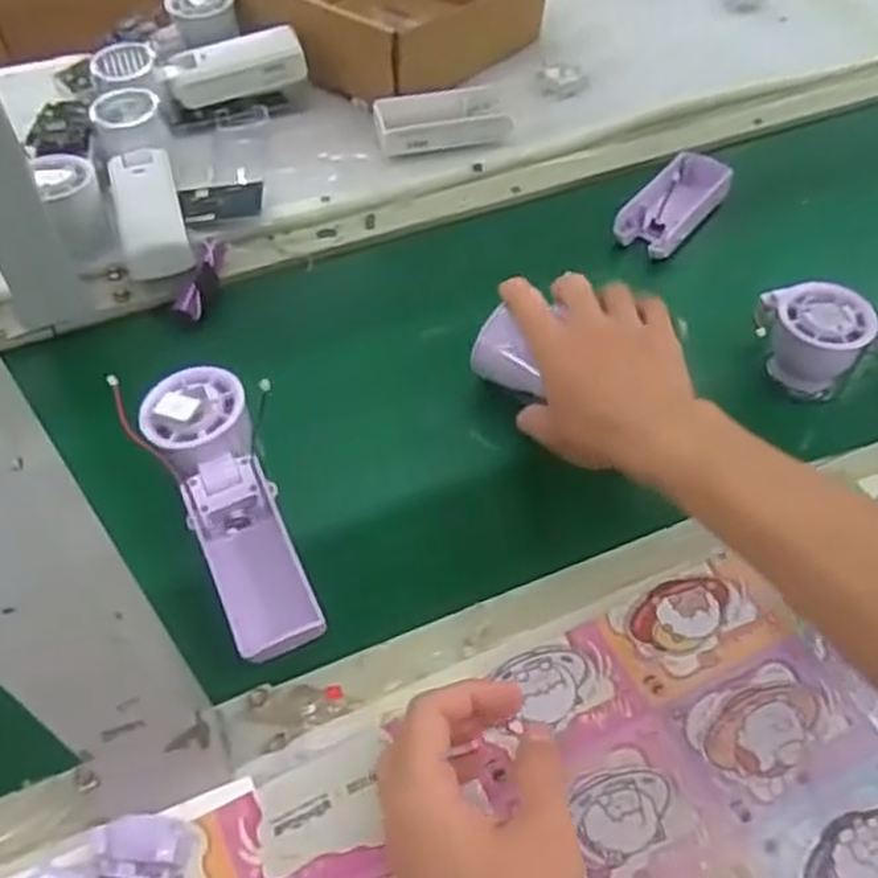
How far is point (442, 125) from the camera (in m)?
0.68
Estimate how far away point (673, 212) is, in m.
0.65
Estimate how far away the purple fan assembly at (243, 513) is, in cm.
46.4
